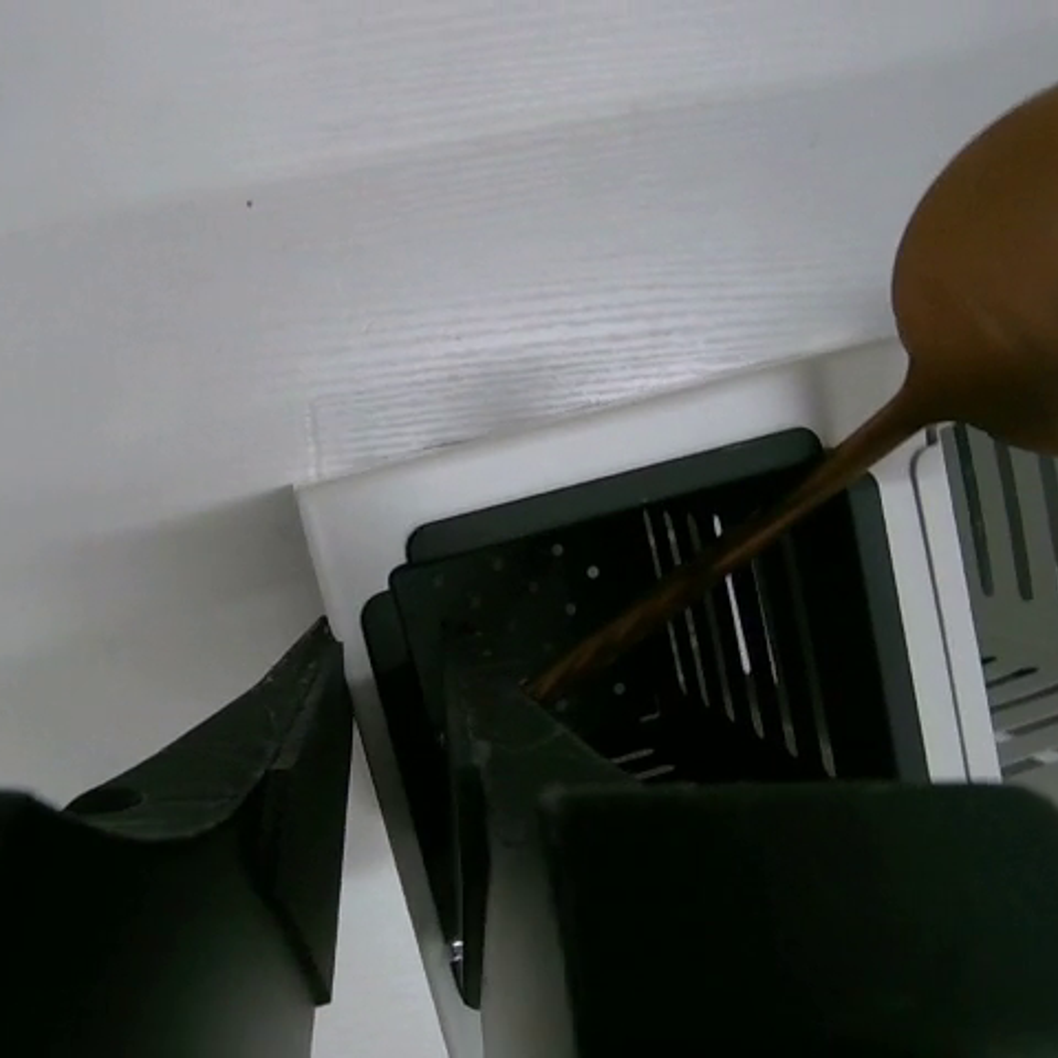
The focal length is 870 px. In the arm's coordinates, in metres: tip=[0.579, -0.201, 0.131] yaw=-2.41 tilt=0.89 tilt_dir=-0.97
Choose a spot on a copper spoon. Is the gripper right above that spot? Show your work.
Copper spoon: pixel (1012, 252)
Where the gripper would land: (395, 635)
Error right in the image ≈ 0.069 m
Error up in the image ≈ 0.052 m
Image right, in the arm's axes = (cos(yaw), sin(yaw)) = (cos(-2.41), sin(-2.41)) = (-0.744, -0.668)
Image up, in the arm's axes = (-sin(yaw), cos(yaw)) = (0.668, -0.744)
Move = error right × image right + error up × image up = 0.069 × (-0.744, -0.668) + 0.052 × (0.668, -0.744) = (-0.017, -0.085) m
Goal = tip + move = (0.579, -0.201) + (-0.017, -0.085) = (0.562, -0.286) m
Distance to move = √((-0.017)² + (-0.085)²) = 0.087 m
Lined up (within 0.02 m)? 0.087 ≥ 0.02, so no
